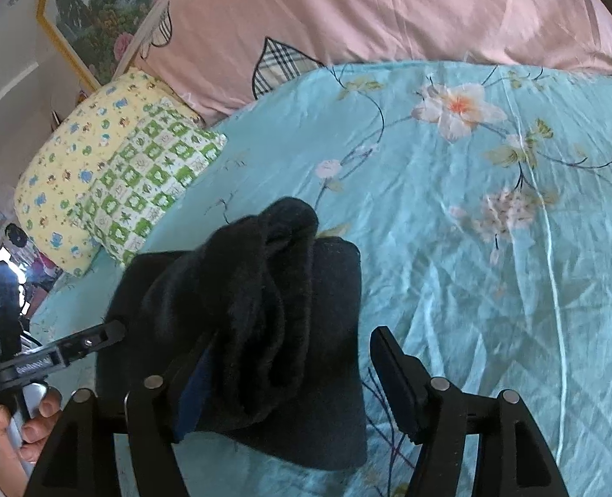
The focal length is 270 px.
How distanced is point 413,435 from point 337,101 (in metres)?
0.39

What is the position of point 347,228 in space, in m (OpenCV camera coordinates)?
(0.033, -0.017, 0.214)

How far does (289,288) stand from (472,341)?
10.2 cm

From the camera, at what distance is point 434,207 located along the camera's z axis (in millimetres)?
185

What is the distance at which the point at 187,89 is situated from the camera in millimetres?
494

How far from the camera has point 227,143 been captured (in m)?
0.50

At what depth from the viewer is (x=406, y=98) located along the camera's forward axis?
27.3 cm

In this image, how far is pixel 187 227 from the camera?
0.37 metres

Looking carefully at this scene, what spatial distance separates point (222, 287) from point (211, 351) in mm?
32

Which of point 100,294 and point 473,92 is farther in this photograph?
point 100,294

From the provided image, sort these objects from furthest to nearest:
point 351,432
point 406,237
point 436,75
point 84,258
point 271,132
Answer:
1. point 84,258
2. point 271,132
3. point 436,75
4. point 406,237
5. point 351,432

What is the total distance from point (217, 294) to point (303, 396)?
6.2 cm

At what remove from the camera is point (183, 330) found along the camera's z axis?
12.9 centimetres

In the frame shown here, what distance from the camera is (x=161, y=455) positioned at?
0.04m

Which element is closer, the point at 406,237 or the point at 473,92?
the point at 406,237

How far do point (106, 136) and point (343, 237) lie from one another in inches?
24.35

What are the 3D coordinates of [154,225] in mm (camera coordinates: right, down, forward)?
(-299, -48, 463)

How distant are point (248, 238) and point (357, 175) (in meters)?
0.16

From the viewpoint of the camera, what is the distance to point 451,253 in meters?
0.16

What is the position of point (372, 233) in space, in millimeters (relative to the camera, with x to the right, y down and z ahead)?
(51, -12, 199)

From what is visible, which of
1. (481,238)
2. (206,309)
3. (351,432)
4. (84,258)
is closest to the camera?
(351,432)

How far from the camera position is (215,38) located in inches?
14.37

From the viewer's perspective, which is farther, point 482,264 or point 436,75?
point 436,75
